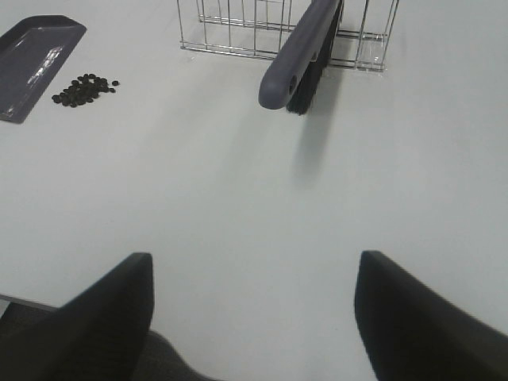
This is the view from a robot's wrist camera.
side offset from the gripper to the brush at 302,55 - Right: 4.8cm.
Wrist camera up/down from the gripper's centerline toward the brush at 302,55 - Up.
